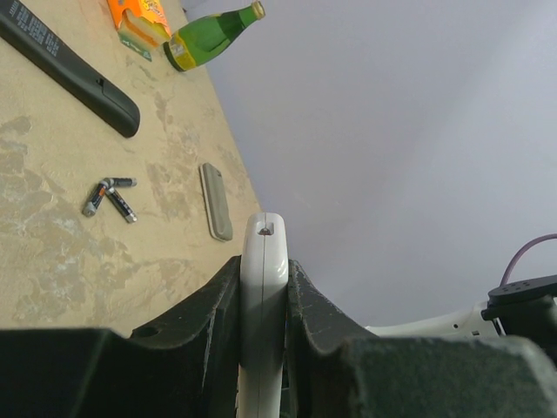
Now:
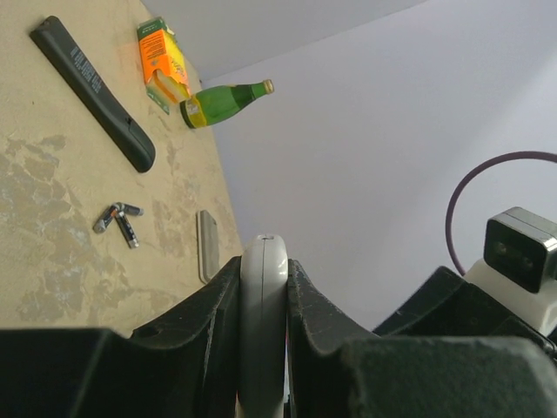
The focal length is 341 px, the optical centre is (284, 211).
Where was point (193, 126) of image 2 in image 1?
[182, 69]
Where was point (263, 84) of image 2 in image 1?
[251, 8]
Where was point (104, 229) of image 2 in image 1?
[93, 212]
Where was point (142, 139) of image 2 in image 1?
[120, 100]
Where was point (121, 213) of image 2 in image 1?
[111, 189]
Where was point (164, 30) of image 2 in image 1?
out of view
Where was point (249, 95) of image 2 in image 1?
[238, 23]
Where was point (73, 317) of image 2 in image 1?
[77, 309]
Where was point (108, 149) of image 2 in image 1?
[84, 119]
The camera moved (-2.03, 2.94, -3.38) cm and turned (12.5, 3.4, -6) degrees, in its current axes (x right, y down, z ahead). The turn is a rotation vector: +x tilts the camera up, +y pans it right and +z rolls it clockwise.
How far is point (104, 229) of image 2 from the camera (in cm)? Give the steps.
Match in image 1: (93, 212)
Lens distortion: small
With the camera's turn undone = (93, 212) rotated by (-12.5, -3.4, 6) degrees = (59, 266)
Parallax in x = 59 - 104 = -45 px
Pixels from centre = 59 - 284 = -225 px
Depth = (focal length × move right - pixels from centre × move ahead) / parallax = (341 × (-2.03) - (-225) × (-3.38)) / (-45) = (-692.23 - 760.5) / (-45) = -1452.73 / (-45) = 32.3 cm
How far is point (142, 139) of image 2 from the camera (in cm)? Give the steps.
Match in image 1: (120, 100)
Lens distortion: small
With the camera's turn undone = (120, 100) rotated by (-12.5, -3.4, 6) degrees = (112, 159)
Parallax in x = 112 - 142 = -30 px
Pixels from centre = 112 - 284 = -172 px
Depth = (focal length × move right - pixels from centre × move ahead) / parallax = (341 × (-2.03) - (-172) × (-3.38)) / (-30) = (-692.23 - 581.36) / (-30) = -1273.59 / (-30) = 42.5 cm
